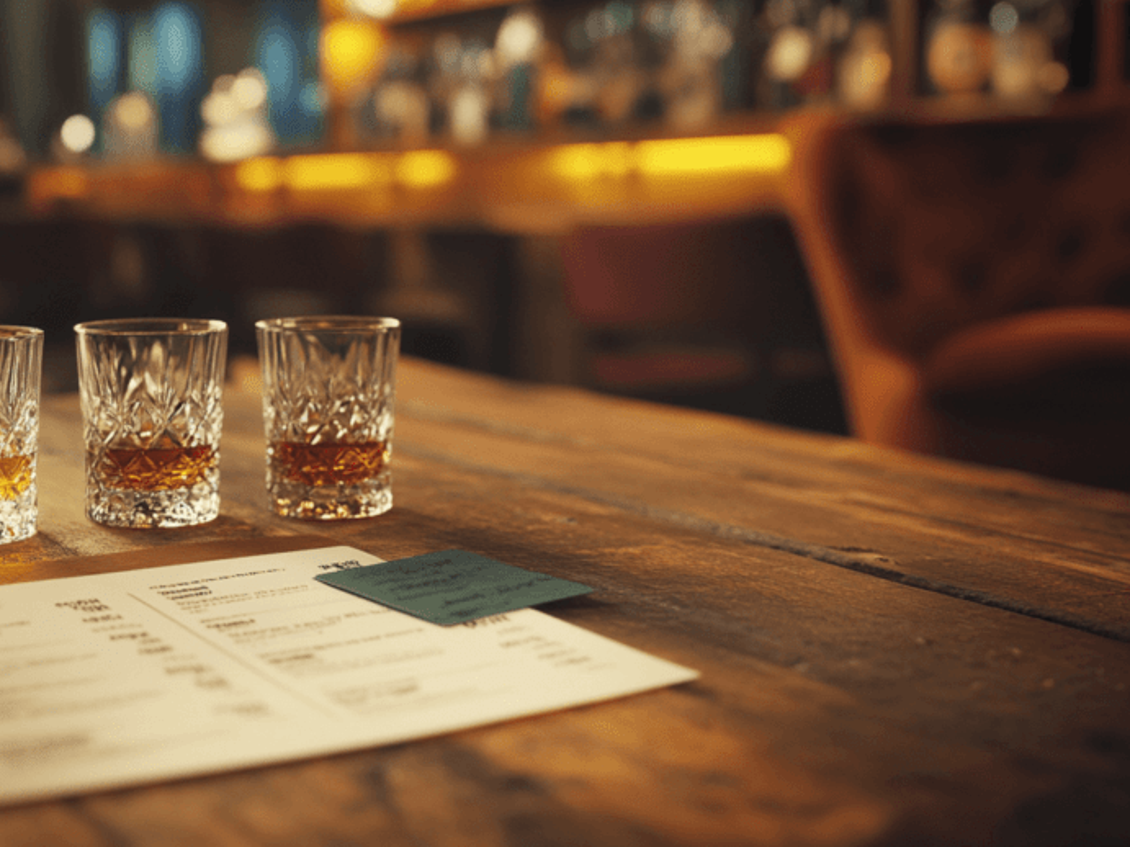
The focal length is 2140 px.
What length does the teal card have in centimetres?
11.3 cm.
From where this photo was taken, how far away is the teal card in centimetres?
89.3 cm.
